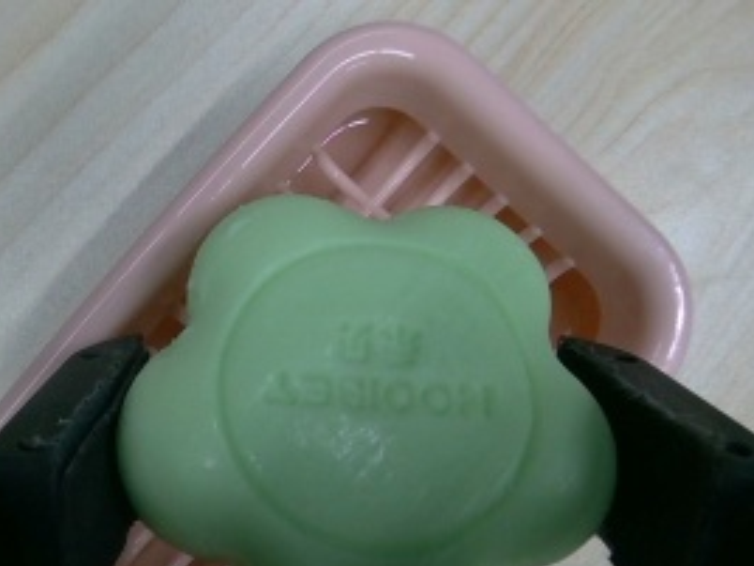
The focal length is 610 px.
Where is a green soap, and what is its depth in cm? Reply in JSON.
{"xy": [367, 451], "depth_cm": 6.7}
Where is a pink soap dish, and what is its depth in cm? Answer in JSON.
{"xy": [389, 133], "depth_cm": 12.5}
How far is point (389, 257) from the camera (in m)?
0.07
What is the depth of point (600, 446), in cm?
7.4
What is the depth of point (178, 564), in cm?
11.9
